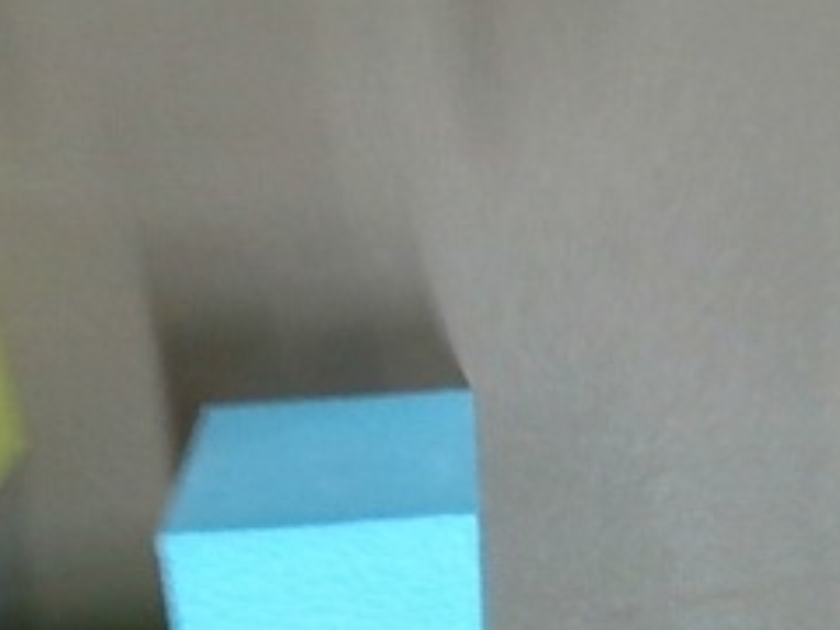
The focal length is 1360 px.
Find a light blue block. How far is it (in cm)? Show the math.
Location: (320, 533)
Edges: (169, 609), (480, 589)
Span in pixels = √((480 − 169)² + (609 − 589)²) = 312 px
Actual span ≈ 5.3 cm
Depth = focal length × actual span ÷ span in pixels = 1360 × 5.3 ÷ 312 = 23.1 cm
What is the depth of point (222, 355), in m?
0.298
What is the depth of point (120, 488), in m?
0.309
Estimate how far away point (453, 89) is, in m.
0.280
